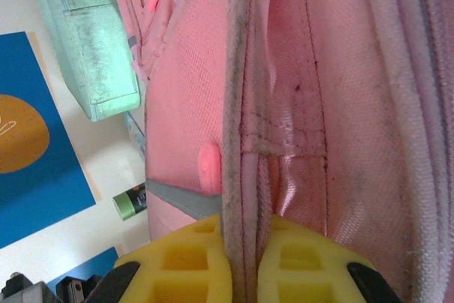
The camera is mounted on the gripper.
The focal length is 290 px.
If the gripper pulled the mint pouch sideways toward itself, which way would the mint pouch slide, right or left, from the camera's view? Right.
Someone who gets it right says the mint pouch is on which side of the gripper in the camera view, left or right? Left.
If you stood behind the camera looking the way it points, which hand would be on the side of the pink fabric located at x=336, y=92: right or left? Right.
